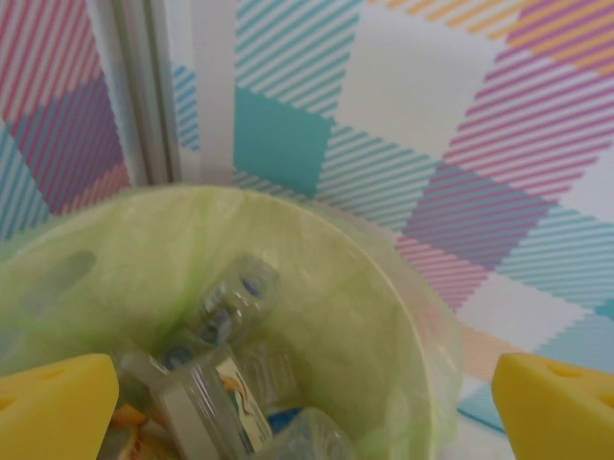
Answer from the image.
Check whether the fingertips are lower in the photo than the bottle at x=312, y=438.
No.
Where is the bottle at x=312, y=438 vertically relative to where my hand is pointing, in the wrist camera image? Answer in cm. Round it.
According to the wrist camera, the bottle at x=312, y=438 sits relative to the claw's center line at 15 centimeters down.
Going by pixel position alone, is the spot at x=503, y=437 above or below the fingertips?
In the picture, the spot at x=503, y=437 is below the fingertips.
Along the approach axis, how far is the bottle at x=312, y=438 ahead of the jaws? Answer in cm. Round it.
Looking down the gripper's axis, the fingertips are behind the bottle at x=312, y=438 by 9 centimeters.
